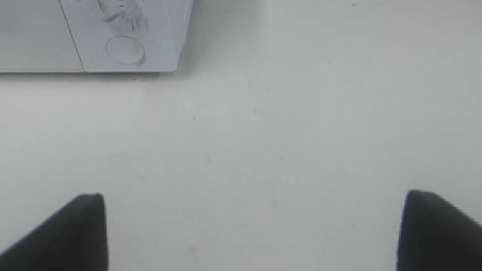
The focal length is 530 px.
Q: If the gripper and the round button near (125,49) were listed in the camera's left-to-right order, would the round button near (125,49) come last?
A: no
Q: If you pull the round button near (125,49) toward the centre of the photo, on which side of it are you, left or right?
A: right
